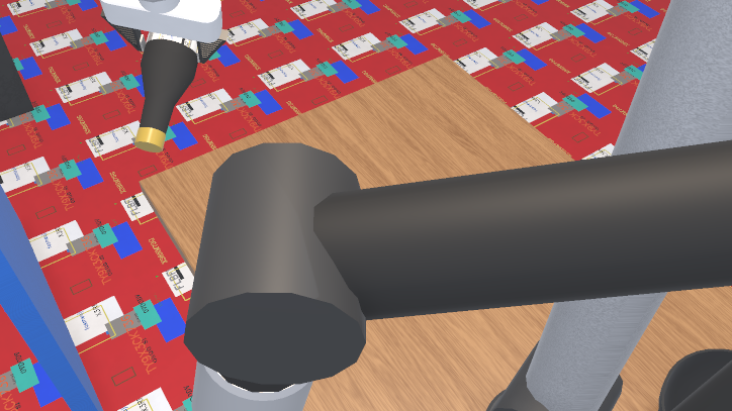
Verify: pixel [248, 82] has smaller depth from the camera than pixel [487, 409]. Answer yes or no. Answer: no
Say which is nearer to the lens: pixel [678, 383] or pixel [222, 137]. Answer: pixel [678, 383]
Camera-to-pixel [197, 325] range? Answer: 29.9 cm
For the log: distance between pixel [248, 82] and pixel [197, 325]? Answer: 232.3 cm
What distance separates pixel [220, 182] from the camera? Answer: 33.9 cm
